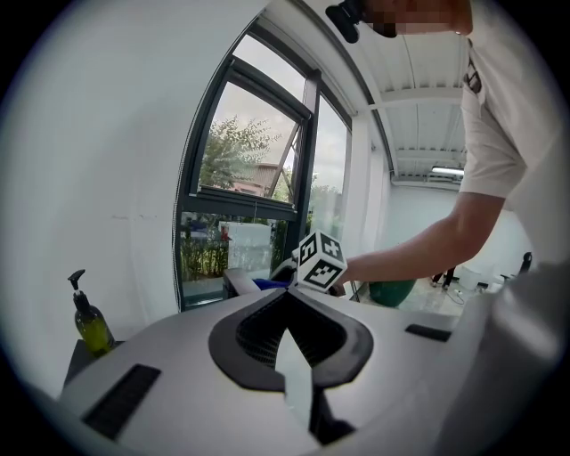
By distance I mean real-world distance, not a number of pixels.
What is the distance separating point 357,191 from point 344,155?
0.654 meters

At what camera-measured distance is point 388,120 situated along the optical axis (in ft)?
5.018

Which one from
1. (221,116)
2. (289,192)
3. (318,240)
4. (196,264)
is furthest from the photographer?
(289,192)

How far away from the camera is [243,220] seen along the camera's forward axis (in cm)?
88.7

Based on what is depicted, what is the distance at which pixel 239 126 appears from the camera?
0.672 metres

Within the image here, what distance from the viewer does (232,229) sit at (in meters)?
0.844

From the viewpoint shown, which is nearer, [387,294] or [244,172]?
[244,172]

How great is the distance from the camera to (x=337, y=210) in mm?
1781

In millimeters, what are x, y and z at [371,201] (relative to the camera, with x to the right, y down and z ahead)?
(1563, -404, 2198)

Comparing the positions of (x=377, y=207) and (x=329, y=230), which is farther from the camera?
(x=377, y=207)

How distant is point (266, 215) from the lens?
0.804m

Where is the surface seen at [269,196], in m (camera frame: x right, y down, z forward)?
(-0.114, -0.185, 0.890)

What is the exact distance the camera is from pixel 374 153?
2160 mm

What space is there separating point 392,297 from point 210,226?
7.676 feet

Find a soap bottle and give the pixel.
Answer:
(91,322)

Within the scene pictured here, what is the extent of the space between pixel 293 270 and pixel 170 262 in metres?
0.427

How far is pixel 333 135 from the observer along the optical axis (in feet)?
4.761

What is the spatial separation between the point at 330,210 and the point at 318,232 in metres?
1.516
